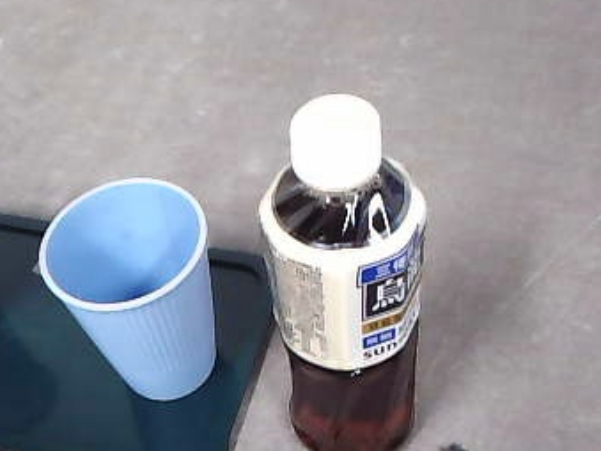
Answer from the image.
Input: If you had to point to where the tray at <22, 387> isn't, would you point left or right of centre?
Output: Right
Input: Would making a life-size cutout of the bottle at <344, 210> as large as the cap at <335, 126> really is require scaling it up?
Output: No
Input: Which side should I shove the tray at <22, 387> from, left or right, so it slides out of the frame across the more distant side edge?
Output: Left
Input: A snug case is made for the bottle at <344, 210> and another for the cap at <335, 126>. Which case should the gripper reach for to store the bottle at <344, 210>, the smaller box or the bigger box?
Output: The bigger box
